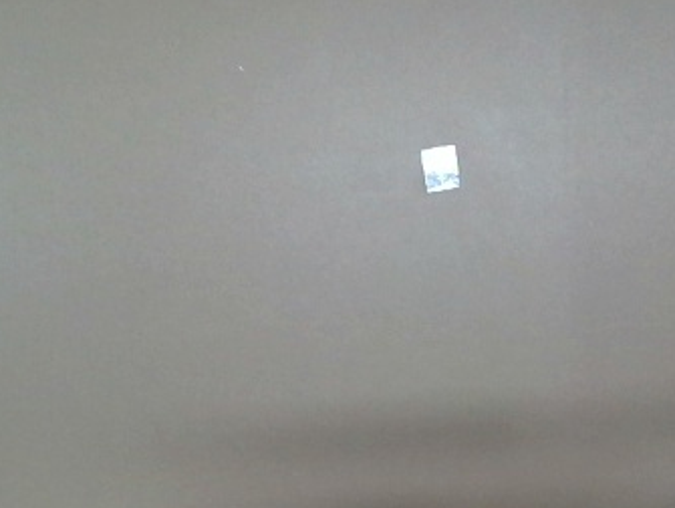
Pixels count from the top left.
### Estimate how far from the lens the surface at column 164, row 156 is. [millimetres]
Approximately 597 millimetres.

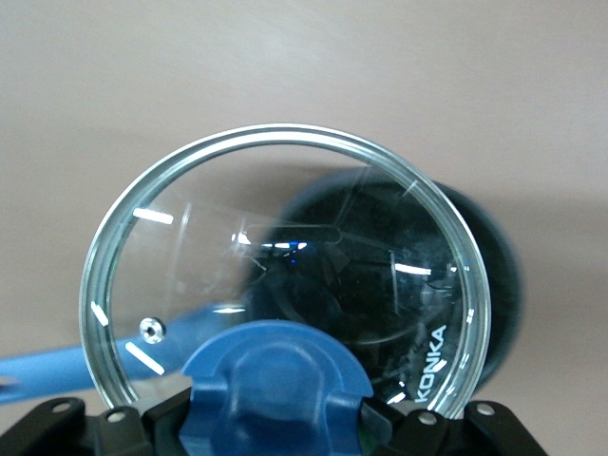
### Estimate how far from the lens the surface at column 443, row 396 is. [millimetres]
Approximately 184 millimetres.

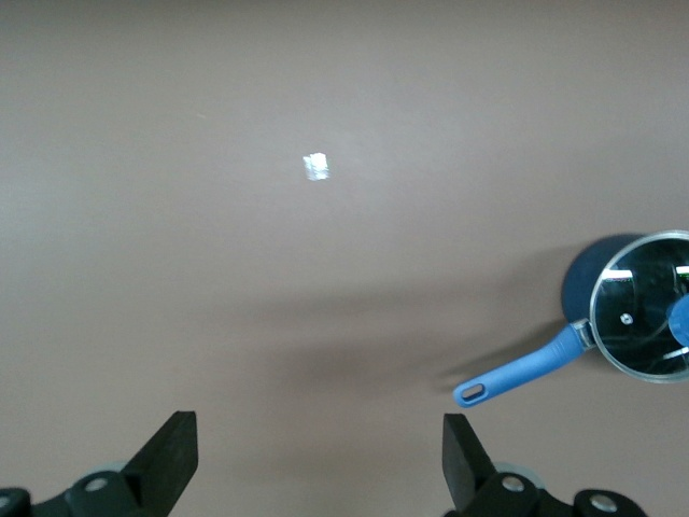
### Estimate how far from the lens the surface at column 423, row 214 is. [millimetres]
Approximately 539 millimetres.

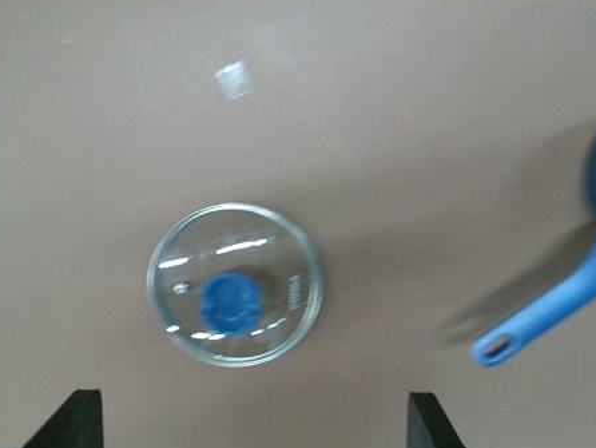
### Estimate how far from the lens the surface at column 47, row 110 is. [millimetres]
Approximately 488 millimetres.

